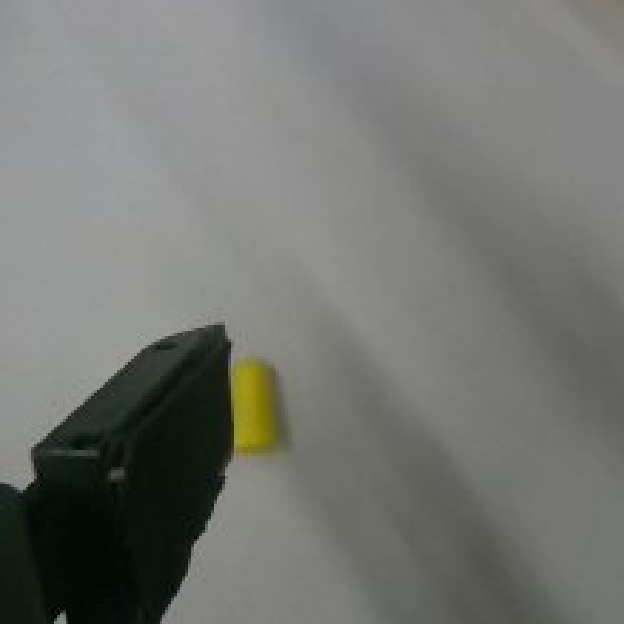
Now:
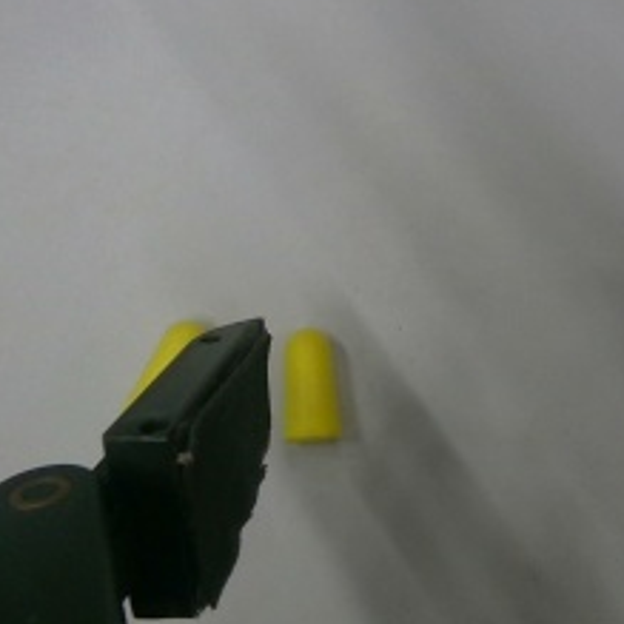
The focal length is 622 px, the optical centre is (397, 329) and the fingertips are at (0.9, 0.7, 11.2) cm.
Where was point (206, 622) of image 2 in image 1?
out of view
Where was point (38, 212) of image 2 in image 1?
[22, 264]
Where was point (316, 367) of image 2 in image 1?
[253, 387]
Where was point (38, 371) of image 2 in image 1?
[21, 398]
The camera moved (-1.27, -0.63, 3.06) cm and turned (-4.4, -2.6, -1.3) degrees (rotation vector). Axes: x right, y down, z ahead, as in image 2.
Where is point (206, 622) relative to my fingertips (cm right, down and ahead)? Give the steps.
Same point in image 1: out of view, so can't triangulate
Depth by eye ≈ 13.2 cm
Right of the camera = (x - centre x) · depth / focal length = (206 - 397) · 13.2 / 622 = -4.1 cm
Down from the camera = (y - centre y) · depth / focal length = (622 - 329) · 13.2 / 622 = 6.2 cm
From the fingertips = (right, down, depth) - fingertips = (-4.1, 6.2, 13.2) - (0.9, 0.7, 11.2) = (-5.0, 5.5, 2.0) cm
Between the fingers? no
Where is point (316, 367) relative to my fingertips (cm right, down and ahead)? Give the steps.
Same point in image 1: (253, 387)
Lens distortion: small
Corrected for the turn = (253, 387) rotated by (4.4, 2.6, 1.3) degrees = (282, 336)
Shift in x = 282 - 316 = -34 px
Pixels from centre = 282 - 397 = -115 px
Depth = (focal length · move right - pixels from centre · move ahead) / shift = (622 · (-1.27) - (-115) · 3.06) / (-34) = (-789.94 - (-351.9)) / (-34) = -438.04 / (-34) = 12.9 cm
Right of the camera = (x - centre x) · depth / focal length = (316 - 397) · 12.9 / 622 = -1.7 cm
Down from the camera = (y - centre y) · depth / focal length = (367 - 329) · 12.9 / 622 = 0.8 cm
From the fingertips = (right, down, depth) - fingertips = (-1.7, 0.8, 12.9) - (0.9, 0.7, 11.2) = (-2.6, 0.1, 1.7) cm
Between the fingers? no
